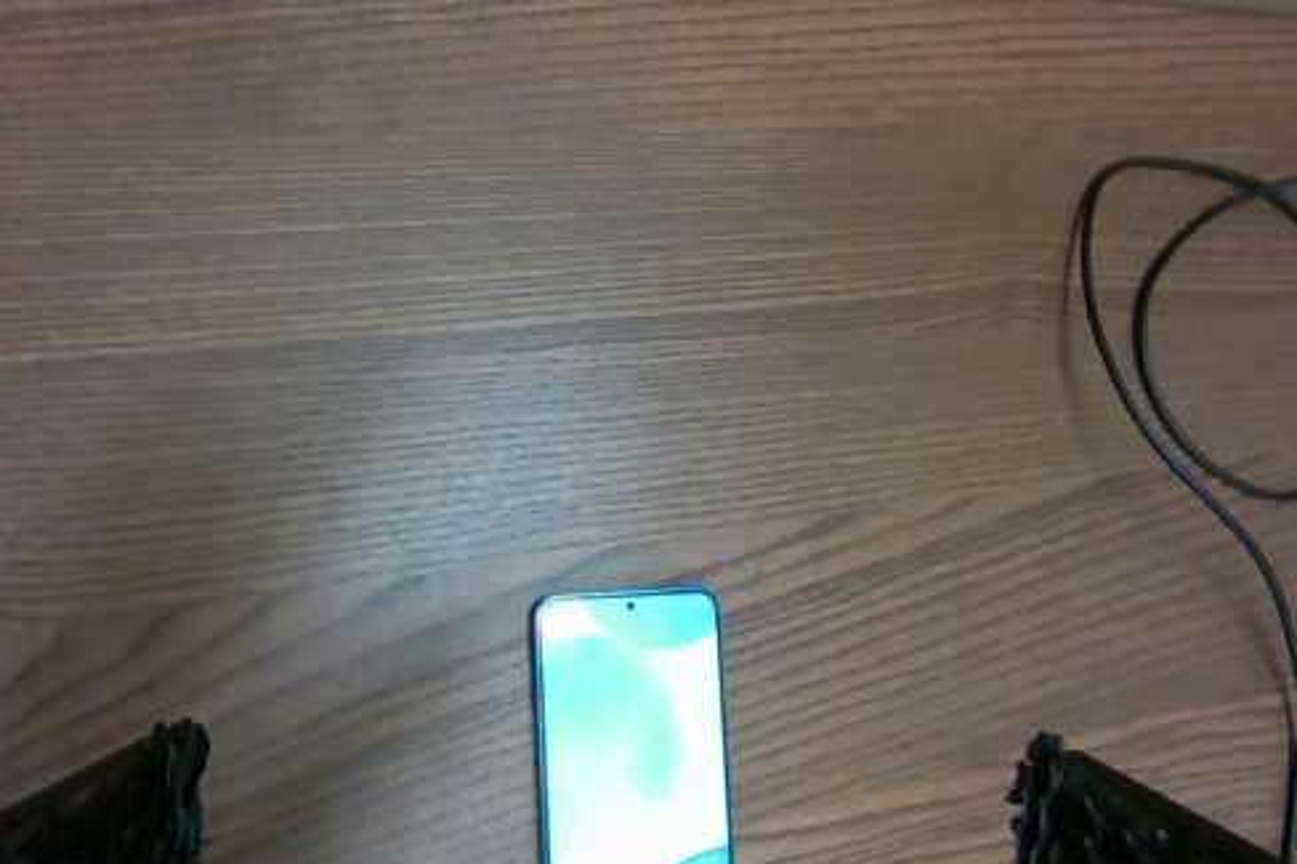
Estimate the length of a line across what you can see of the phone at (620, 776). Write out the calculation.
Physical size ≈ 7.4 cm
Edges: (541, 779), (727, 772)
Size in the image = √((727 - 541)² + (779 - 772)²) = 186 px
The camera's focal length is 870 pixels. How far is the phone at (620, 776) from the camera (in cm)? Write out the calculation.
Distance = focal length · physical size / size in the image = 870 · 7.4 / 186 = 34.6 cm
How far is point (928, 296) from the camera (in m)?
0.41
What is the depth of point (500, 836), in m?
0.32
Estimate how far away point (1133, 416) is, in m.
0.42
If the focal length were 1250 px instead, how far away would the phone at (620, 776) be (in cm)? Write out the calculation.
Distance = focal length · physical size / size in the image = 1250 · 7.4 / 186 = 49.7 cm
